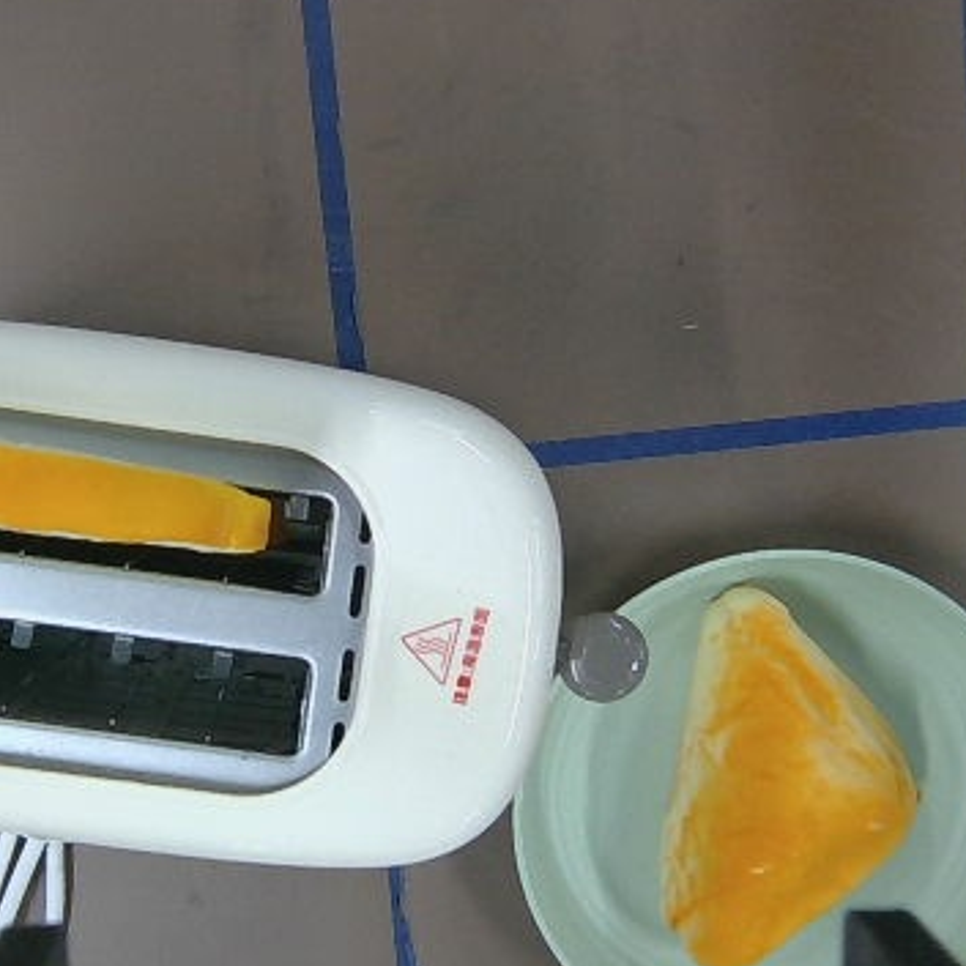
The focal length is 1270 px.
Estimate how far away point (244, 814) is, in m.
0.32
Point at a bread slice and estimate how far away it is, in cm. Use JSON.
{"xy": [794, 800], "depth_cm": 44.2}
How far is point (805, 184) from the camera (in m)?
0.47
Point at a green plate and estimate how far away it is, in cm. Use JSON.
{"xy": [586, 819], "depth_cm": 49.1}
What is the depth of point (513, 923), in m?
0.50
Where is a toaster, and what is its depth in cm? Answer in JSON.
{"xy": [327, 701], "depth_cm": 32.4}
